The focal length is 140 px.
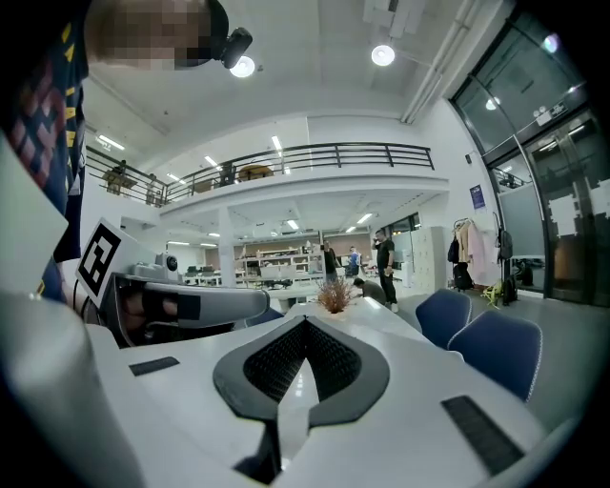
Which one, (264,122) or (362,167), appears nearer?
(362,167)

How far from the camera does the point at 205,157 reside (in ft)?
15.700

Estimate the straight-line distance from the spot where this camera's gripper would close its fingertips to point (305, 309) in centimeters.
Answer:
98.2

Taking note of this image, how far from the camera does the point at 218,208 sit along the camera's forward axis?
9.546 ft

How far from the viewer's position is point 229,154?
5.003m

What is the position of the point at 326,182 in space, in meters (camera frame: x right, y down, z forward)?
(0.400, -1.281, 2.730)

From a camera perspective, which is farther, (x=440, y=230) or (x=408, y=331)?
(x=440, y=230)

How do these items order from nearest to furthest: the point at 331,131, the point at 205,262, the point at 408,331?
the point at 408,331 → the point at 331,131 → the point at 205,262

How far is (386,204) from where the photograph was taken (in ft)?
13.736

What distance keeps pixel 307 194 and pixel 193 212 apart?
2832mm

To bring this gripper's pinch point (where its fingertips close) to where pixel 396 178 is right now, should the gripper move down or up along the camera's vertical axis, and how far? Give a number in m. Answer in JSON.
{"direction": "up", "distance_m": 1.499}

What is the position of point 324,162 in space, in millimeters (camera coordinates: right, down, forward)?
(410, -1908, 2991)

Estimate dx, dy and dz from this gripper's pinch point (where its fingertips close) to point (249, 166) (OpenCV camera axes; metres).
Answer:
(-1.418, -2.051, 3.078)

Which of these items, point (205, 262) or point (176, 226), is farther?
point (205, 262)

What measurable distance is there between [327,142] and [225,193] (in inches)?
106.50

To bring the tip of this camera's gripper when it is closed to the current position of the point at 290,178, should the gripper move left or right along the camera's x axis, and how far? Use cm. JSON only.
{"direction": "left", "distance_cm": 31.6}

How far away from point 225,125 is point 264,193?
2.749m

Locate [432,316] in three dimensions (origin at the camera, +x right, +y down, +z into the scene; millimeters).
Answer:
(777, 436, 669)

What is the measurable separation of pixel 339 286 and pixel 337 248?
606.7cm

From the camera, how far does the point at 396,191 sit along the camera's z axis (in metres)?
2.808

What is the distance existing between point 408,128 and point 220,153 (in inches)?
266.24

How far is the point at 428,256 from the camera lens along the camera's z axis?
3.044 m

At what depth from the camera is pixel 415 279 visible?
143.07 inches

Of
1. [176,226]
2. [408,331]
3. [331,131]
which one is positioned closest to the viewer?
[408,331]

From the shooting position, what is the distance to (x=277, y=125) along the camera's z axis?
13.144 ft

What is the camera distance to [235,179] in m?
3.272

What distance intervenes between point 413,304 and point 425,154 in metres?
3.774
